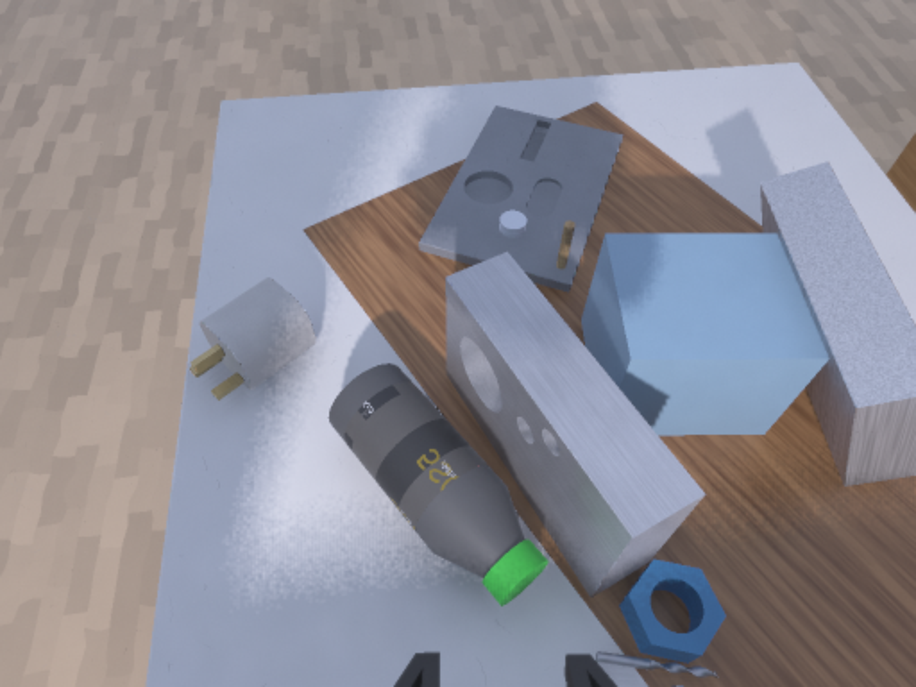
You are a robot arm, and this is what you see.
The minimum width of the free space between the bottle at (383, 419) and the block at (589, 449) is 1.3 centimeters.
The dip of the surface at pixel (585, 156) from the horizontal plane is 0 deg.
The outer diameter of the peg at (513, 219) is 1.9 centimeters.
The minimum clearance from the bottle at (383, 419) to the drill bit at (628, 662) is 4.2 centimeters.
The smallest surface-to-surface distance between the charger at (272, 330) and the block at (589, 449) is 8.1 centimeters.
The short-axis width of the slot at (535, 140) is 1.2 centimeters.
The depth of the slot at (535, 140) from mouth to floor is 0.6 centimeters.
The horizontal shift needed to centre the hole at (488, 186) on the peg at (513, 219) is 4.5 centimeters.
